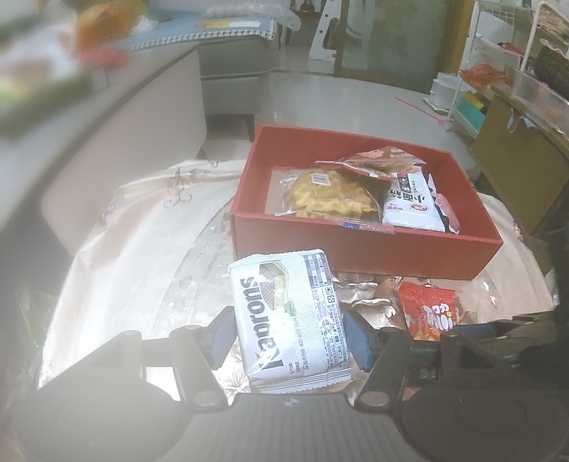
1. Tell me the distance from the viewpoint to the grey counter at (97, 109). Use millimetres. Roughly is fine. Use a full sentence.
The estimated depth of the grey counter at (97, 109) from the camera is 300 mm.
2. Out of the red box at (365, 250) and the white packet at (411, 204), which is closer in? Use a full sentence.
Of the red box at (365, 250) and the white packet at (411, 204), the shallower in depth is the red box.
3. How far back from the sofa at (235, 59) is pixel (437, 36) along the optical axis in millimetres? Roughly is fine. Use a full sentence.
Taking the sofa at (235, 59) as the reference, pixel (437, 36) is farther away by 606 mm.
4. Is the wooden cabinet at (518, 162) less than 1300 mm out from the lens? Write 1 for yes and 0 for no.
1
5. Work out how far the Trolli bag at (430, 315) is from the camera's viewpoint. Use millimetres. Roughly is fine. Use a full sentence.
The Trolli bag at (430, 315) is at a depth of 251 mm.
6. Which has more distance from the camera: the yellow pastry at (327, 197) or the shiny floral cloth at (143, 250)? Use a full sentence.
Comparing the shiny floral cloth at (143, 250) with the yellow pastry at (327, 197), the object at greater depth is the shiny floral cloth.
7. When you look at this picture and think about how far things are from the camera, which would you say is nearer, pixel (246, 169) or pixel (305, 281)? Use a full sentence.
When pixel (246, 169) and pixel (305, 281) are compared by distance to the camera, the closer is pixel (305, 281).
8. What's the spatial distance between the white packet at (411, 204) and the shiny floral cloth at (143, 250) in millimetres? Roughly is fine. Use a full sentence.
The vector from the white packet at (411, 204) to the shiny floral cloth at (143, 250) has a length of 313 mm.
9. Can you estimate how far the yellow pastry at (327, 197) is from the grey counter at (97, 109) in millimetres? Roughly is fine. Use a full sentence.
The segment joining the grey counter at (97, 109) and the yellow pastry at (327, 197) has a length of 325 mm.
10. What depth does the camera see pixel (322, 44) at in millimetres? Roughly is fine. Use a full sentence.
In this image, the depth of pixel (322, 44) is roughly 1867 mm.
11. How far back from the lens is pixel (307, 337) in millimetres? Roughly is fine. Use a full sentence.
Looking through the camera, pixel (307, 337) is about 136 mm away.
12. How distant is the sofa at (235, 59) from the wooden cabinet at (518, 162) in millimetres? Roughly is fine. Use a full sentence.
The 3D distance between the wooden cabinet at (518, 162) and the sofa at (235, 59) comes to 867 mm.
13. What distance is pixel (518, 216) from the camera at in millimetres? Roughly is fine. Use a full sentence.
From where the picture was taken, pixel (518, 216) is about 600 mm away.
